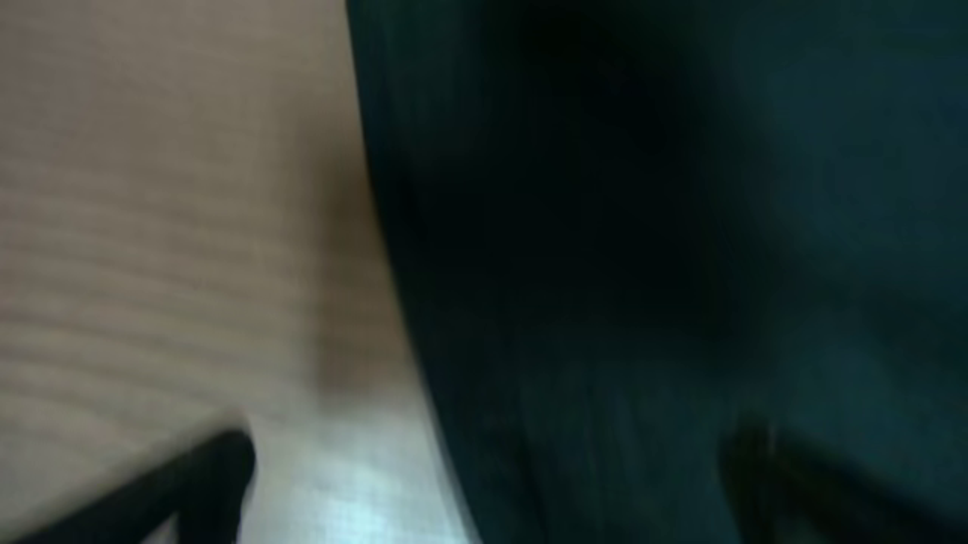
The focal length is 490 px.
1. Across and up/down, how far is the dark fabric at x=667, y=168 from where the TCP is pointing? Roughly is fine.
6cm right, 3cm up
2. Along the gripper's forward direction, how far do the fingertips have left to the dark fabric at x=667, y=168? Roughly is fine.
9cm
